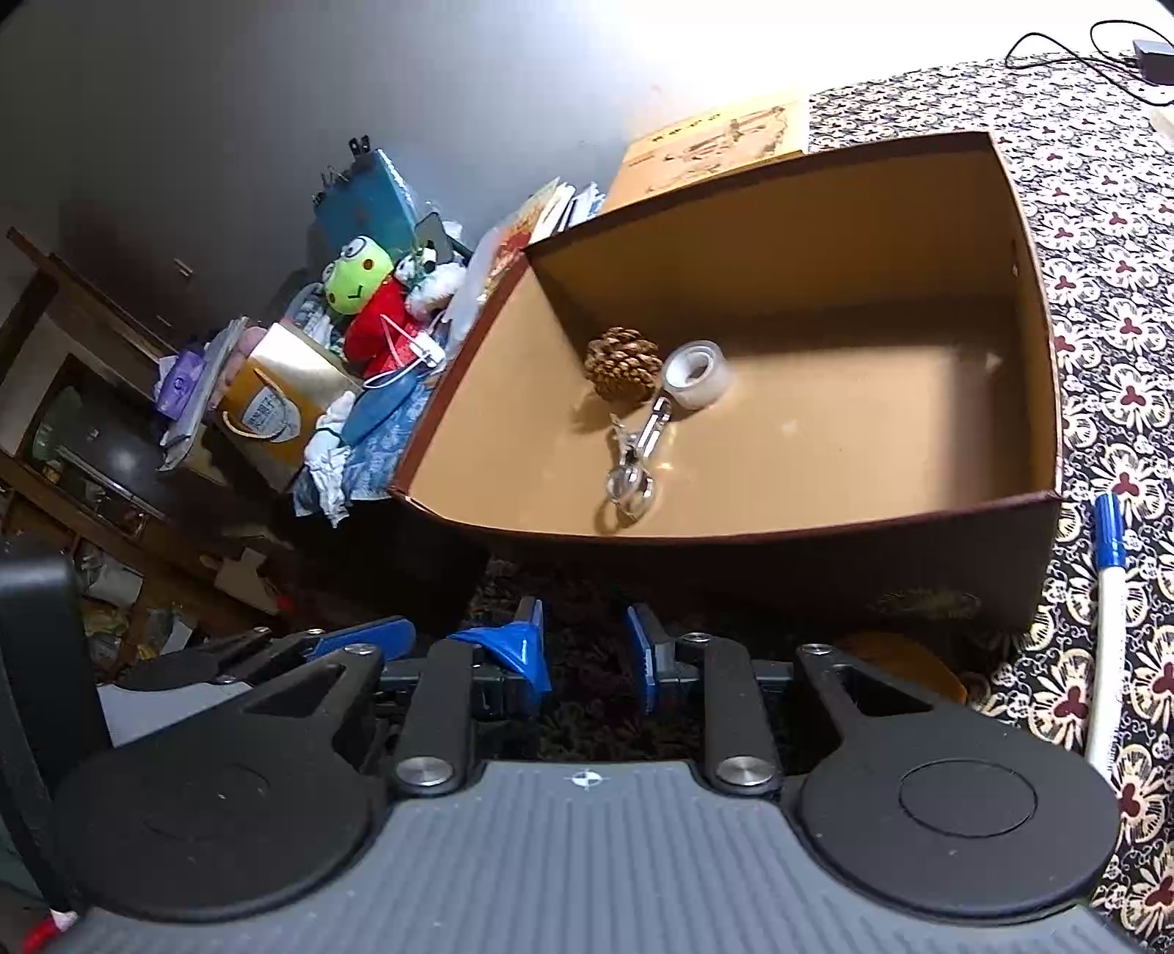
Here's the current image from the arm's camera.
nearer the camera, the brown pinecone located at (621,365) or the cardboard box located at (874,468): the cardboard box
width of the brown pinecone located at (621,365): 5 cm
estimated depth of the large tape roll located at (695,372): 34 cm
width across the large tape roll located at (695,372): 4 cm
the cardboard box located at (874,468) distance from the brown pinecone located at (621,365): 16 cm
